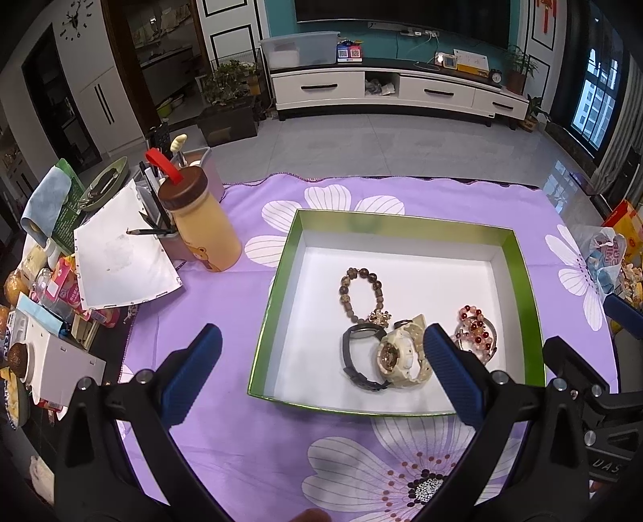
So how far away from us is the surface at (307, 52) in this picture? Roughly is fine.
About 1170 millimetres.
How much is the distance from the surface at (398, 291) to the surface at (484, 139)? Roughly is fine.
About 1767 millimetres.
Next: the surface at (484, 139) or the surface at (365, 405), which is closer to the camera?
The surface at (365, 405).
